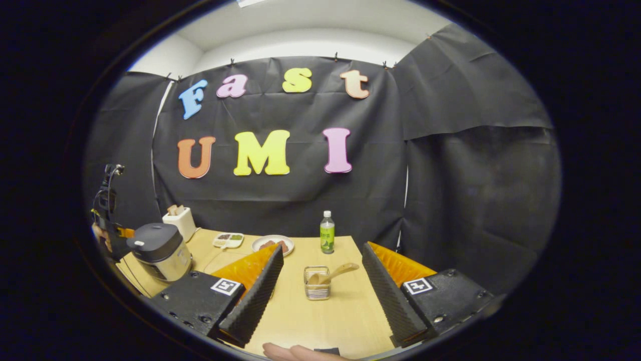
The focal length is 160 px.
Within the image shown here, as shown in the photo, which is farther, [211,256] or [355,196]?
[355,196]

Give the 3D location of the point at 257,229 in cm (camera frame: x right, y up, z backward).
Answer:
(-39.1, -32.6, -93.0)

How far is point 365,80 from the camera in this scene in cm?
87.2

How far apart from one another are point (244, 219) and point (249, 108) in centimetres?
80.2

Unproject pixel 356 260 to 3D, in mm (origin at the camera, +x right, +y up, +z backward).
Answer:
(156, -358, -579)

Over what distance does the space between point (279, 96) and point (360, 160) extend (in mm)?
698

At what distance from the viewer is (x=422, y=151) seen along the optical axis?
0.760 metres

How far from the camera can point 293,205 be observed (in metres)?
0.951

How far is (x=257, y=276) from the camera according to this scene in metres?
0.086

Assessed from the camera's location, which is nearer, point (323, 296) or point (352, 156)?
point (323, 296)

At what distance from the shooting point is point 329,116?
0.908 m

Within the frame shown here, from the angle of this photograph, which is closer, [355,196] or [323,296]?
[323,296]

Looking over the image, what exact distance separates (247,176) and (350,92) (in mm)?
904

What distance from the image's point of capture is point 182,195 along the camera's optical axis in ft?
2.584

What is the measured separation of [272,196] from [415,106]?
1064 millimetres

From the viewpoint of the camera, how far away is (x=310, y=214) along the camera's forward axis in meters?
0.965

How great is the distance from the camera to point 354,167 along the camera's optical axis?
944 mm

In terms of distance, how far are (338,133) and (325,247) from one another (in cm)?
70.9

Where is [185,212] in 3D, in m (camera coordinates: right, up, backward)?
(-0.730, -0.178, -0.634)

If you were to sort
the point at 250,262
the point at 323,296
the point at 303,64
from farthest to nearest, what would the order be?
the point at 303,64
the point at 323,296
the point at 250,262

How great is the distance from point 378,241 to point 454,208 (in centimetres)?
59.5

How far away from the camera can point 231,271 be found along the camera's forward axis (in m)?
0.085

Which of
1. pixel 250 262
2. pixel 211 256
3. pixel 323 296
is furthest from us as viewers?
pixel 211 256
